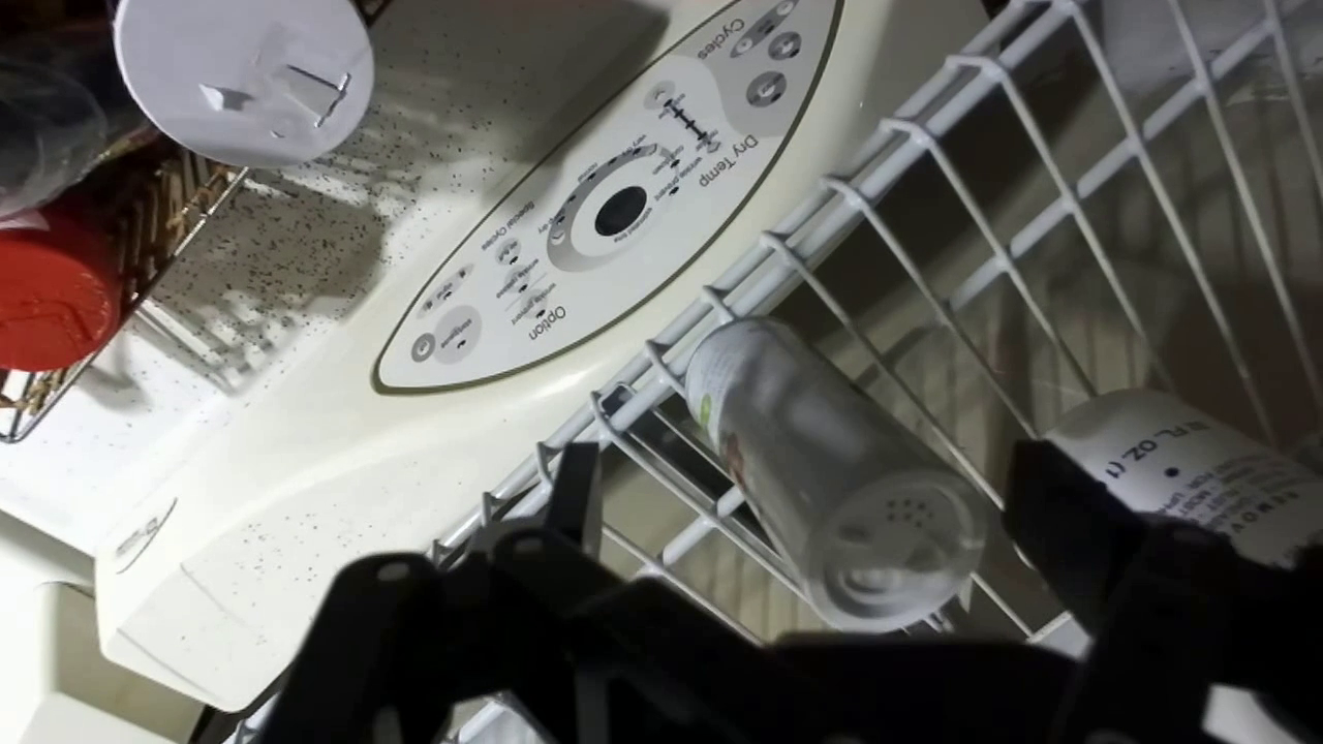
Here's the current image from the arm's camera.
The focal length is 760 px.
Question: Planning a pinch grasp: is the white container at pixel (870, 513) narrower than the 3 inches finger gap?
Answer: Yes.

